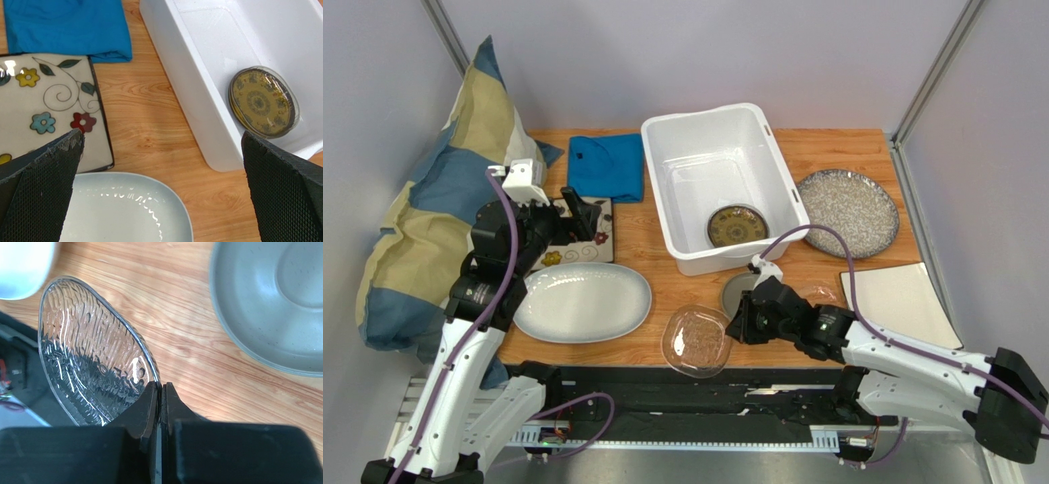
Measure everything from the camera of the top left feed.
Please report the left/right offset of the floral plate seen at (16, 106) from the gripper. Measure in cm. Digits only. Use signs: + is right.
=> -22.5
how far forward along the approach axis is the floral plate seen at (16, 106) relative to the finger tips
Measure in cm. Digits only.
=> 17.9
